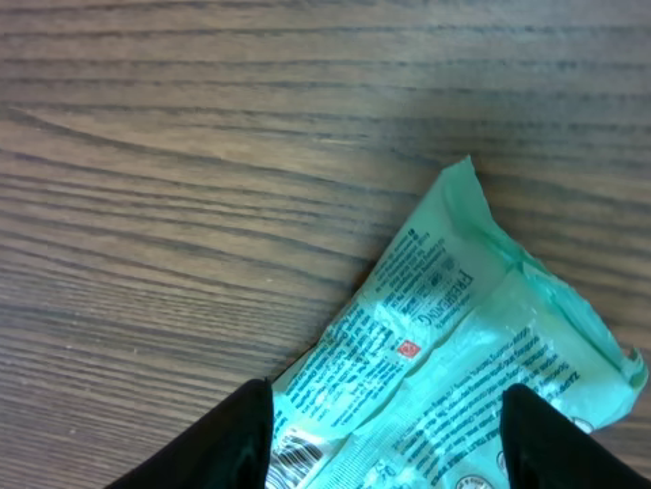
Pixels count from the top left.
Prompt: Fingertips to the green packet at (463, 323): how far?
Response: 3.2 centimetres

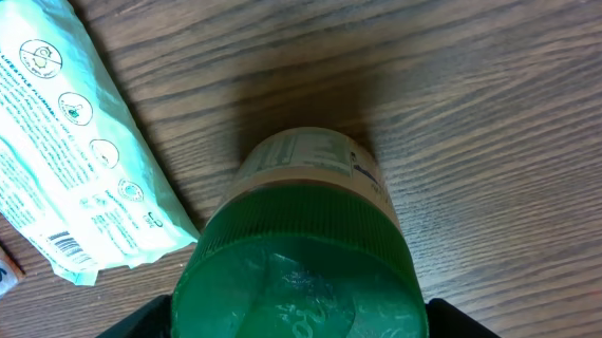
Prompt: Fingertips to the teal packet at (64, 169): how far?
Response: 11.6 centimetres

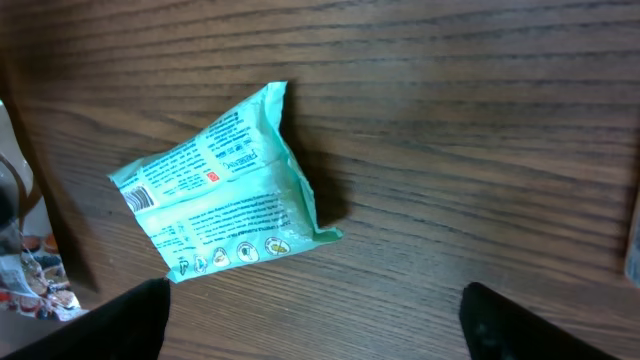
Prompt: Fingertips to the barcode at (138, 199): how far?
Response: 13.3 centimetres

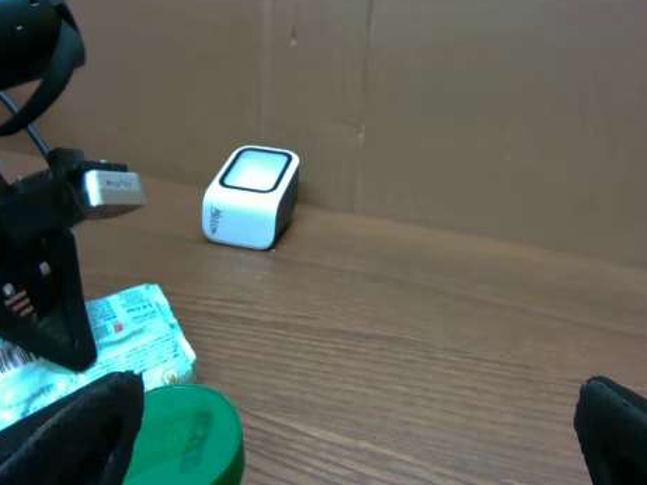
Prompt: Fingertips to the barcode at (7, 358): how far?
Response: 24.3 centimetres

